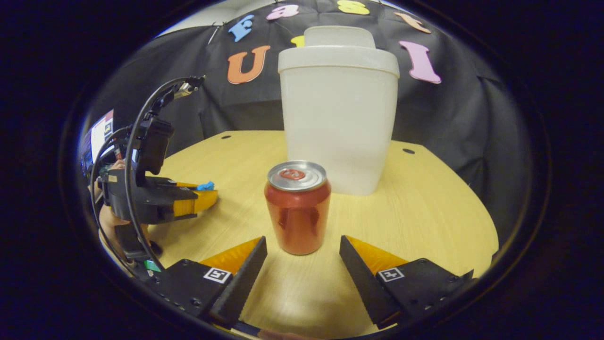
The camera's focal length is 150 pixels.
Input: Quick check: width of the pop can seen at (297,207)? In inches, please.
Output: 2.2 in.
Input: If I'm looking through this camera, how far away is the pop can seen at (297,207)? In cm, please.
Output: 12.2 cm.
